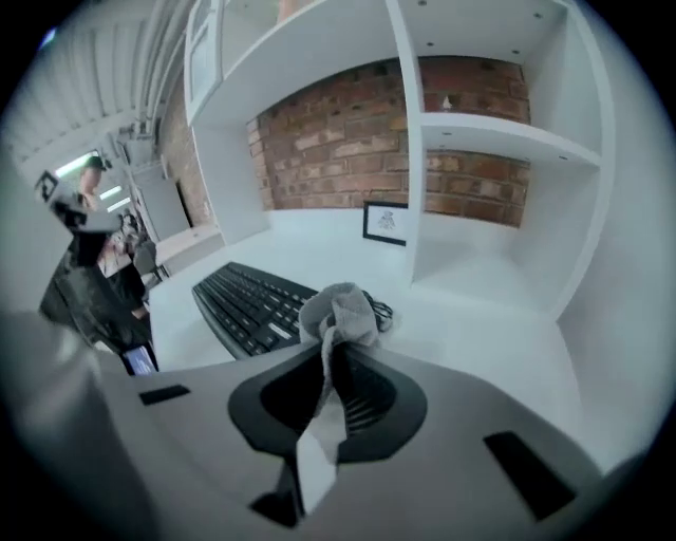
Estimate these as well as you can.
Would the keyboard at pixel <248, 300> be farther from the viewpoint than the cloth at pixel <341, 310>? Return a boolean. True
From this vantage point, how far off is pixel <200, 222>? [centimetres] 168.2 cm.
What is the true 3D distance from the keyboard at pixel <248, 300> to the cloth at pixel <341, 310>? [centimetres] 23.2 cm.
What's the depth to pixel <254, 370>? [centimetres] 6.3 cm.
